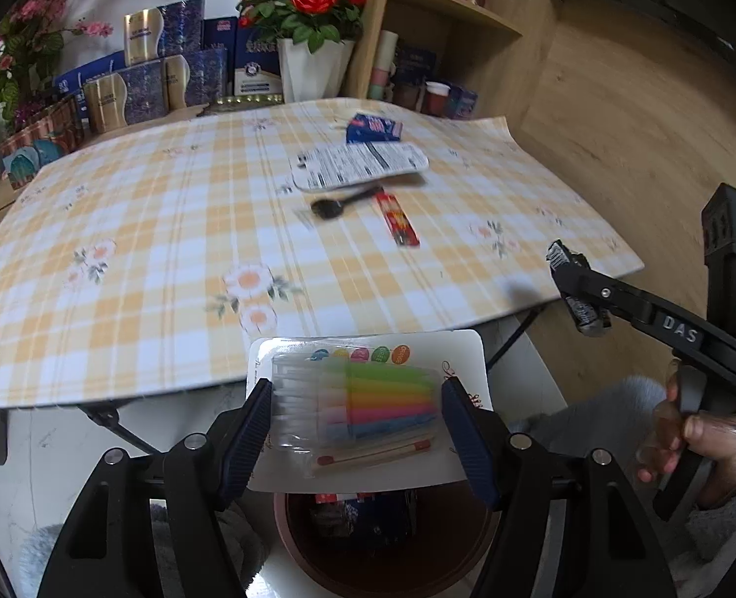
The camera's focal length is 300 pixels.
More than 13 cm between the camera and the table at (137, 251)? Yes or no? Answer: yes
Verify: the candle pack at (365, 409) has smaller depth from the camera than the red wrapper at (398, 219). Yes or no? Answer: yes
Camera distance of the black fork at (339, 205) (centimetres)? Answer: roughly 30.6 cm
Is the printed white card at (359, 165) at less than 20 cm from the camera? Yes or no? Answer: no
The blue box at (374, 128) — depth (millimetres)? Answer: roughly 404 mm
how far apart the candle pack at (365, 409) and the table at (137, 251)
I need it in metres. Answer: roughly 0.255 m
